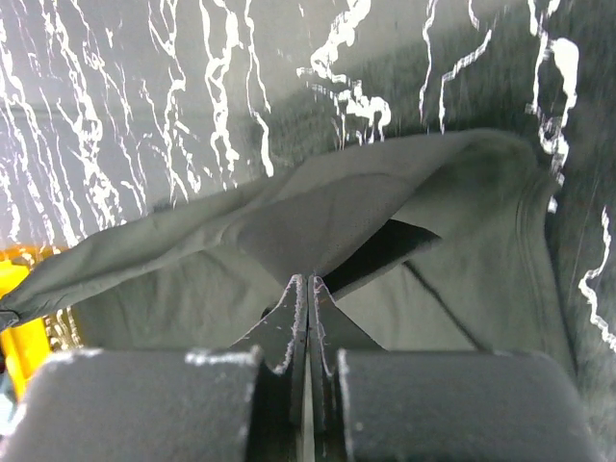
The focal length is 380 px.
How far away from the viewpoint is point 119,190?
413mm

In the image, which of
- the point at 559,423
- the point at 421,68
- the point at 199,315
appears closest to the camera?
the point at 559,423

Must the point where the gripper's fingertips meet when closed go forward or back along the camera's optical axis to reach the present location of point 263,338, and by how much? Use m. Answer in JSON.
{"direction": "back", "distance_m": 0.063}

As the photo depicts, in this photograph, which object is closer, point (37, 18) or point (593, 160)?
point (593, 160)

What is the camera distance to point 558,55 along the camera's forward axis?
0.188 metres

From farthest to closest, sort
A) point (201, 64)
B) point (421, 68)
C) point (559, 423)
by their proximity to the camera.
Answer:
point (201, 64) → point (421, 68) → point (559, 423)

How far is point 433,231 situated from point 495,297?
0.179 ft

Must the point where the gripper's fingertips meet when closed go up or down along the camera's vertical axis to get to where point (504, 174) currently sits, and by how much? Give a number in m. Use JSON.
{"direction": "up", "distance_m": 0.053}

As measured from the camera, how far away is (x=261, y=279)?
0.330 m

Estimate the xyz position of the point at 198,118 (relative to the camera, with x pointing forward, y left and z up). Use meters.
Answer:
(0.326, 0.098, 0.101)

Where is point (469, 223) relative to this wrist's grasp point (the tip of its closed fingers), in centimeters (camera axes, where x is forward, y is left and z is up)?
(7.5, -9.5, 2.6)

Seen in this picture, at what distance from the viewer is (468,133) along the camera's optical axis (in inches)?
8.27

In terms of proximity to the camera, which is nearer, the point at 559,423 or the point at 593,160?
the point at 559,423

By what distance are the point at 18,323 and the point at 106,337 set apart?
10.0cm

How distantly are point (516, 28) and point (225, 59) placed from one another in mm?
205

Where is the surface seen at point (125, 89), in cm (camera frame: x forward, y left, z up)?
(36.9, 18.4, 14.4)

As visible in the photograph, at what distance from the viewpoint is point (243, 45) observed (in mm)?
285

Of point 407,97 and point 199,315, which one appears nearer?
point 407,97

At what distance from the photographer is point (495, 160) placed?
21.1cm

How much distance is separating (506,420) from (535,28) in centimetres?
22.3

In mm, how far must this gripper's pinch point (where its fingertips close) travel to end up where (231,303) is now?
225

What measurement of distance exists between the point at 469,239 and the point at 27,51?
53.8 cm

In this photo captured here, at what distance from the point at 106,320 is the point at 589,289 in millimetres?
525

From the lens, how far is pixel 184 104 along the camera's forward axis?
1.088 ft

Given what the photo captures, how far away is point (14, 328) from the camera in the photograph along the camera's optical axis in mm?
572

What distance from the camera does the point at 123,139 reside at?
389 mm

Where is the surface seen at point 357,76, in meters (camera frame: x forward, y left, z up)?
(0.244, -0.030, 0.103)
